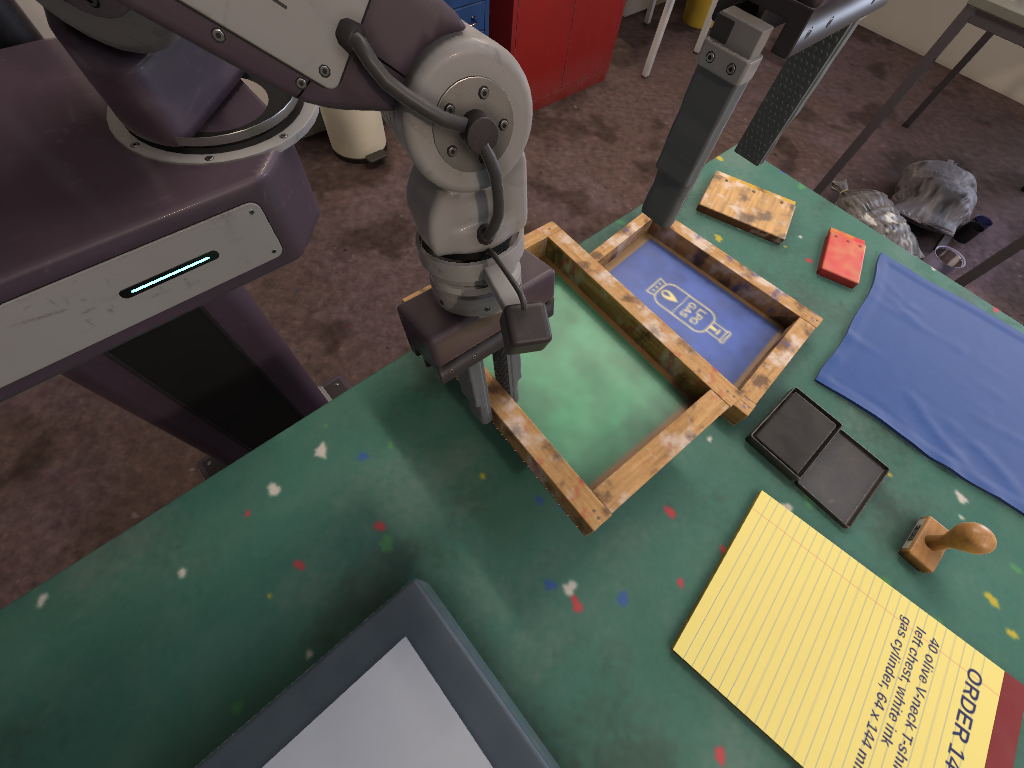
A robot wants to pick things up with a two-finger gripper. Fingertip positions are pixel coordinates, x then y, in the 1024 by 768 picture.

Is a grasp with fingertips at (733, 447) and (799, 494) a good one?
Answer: No

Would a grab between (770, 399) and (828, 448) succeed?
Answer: Yes

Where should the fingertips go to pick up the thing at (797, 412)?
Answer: [[758, 412], [820, 459]]

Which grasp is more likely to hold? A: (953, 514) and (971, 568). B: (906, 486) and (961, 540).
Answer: A

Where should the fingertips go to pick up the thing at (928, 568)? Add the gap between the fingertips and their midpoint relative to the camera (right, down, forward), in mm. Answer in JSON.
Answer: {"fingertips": [[951, 509], [961, 571]], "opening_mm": 66, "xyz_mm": [473, 166, 447]}

